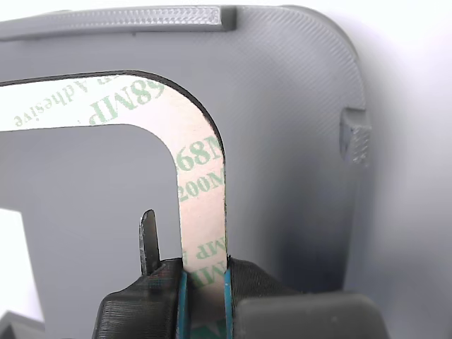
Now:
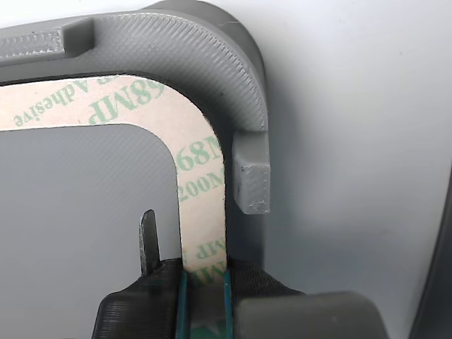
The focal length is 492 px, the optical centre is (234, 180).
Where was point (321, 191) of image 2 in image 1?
[398, 181]
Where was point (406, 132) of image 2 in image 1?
out of view
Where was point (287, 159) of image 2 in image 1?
[372, 150]
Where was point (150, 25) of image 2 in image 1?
[282, 17]
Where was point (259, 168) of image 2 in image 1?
[364, 129]
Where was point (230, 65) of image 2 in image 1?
[342, 55]
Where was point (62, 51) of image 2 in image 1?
[219, 23]
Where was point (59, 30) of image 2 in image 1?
[218, 7]
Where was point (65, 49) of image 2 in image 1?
[222, 22]
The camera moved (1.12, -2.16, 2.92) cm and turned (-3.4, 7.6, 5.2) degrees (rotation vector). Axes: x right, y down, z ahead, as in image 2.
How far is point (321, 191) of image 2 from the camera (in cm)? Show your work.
Match in image 1: (398, 181)
Lens distortion: too large to triangulate
Depth ~ 18.8 cm
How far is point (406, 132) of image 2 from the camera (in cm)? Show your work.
Match in image 1: out of view, so can't triangulate
Depth ~ 17.6 cm
